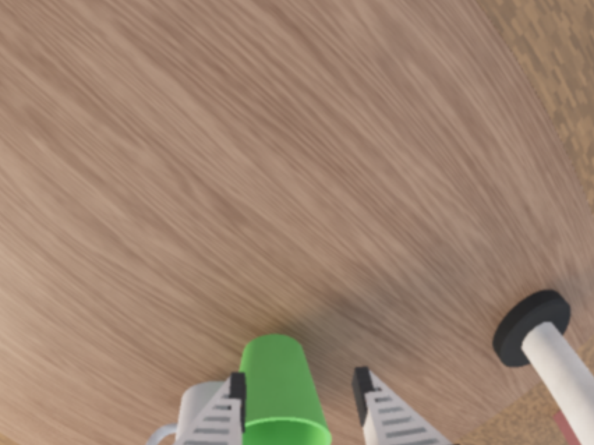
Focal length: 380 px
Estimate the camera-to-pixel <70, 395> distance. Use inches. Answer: Approx. 12.8 inches.
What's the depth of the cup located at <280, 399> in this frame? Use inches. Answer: Approx. 9.0 inches.
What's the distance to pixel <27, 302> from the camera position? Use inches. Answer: Approx. 10.5 inches.
